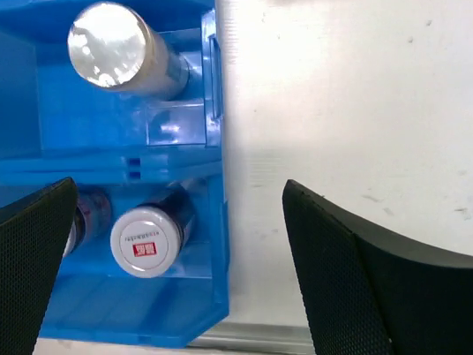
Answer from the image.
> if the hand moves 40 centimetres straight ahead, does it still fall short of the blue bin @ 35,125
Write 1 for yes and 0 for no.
0
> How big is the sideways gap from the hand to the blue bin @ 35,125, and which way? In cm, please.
18.1 centimetres to the left
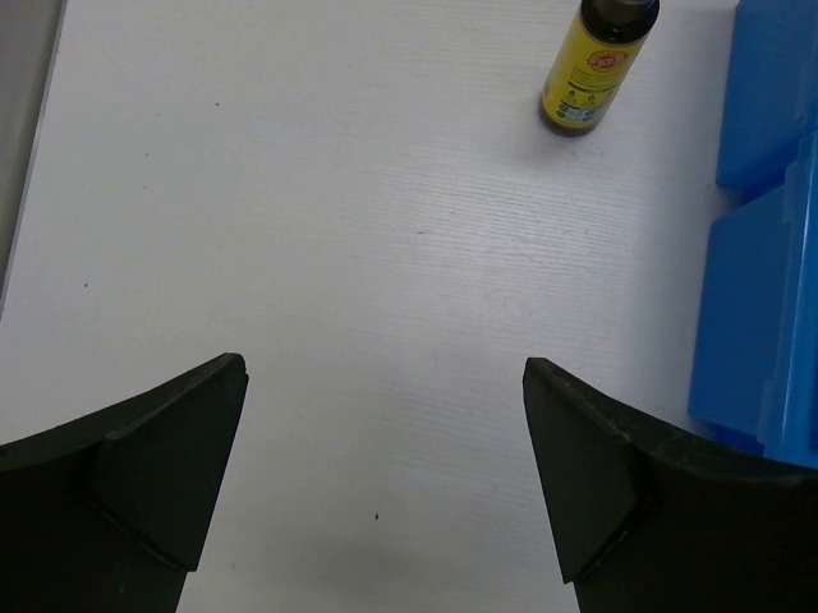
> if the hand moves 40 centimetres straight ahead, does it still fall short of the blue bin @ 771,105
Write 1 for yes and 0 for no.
0
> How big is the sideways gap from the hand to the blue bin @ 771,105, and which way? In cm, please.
20.5 centimetres to the right
